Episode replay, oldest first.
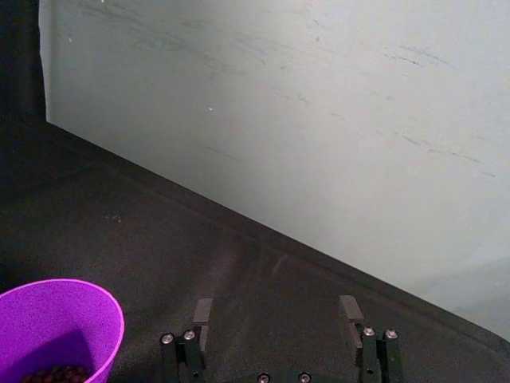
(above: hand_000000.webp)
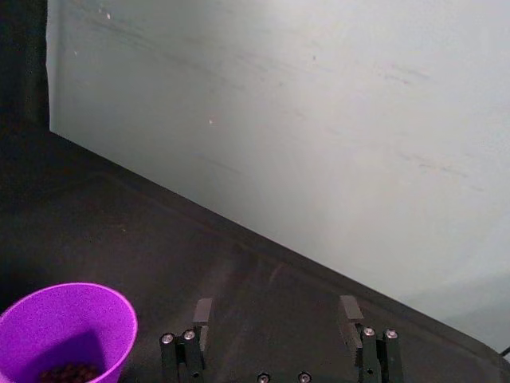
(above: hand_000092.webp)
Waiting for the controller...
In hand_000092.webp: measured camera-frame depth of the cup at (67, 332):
0.186 metres
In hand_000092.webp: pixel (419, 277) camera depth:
0.696 metres
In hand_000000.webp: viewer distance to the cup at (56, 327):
0.171 metres
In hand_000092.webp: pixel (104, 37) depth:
0.750 metres
